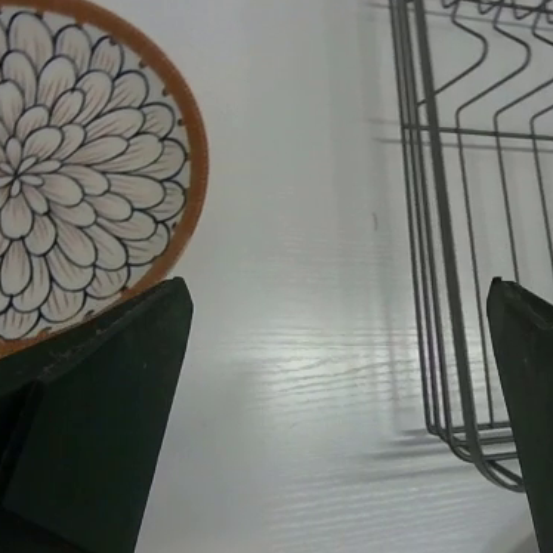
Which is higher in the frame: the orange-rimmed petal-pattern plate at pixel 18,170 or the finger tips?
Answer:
The orange-rimmed petal-pattern plate at pixel 18,170.
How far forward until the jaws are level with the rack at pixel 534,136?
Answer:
~24.6 cm.
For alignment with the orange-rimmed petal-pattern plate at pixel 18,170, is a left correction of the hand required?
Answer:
Yes.
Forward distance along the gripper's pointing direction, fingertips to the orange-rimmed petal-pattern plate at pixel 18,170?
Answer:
~14.5 cm.
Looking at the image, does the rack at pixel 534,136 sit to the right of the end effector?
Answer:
Yes.
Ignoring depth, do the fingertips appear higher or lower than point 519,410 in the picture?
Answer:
Higher.
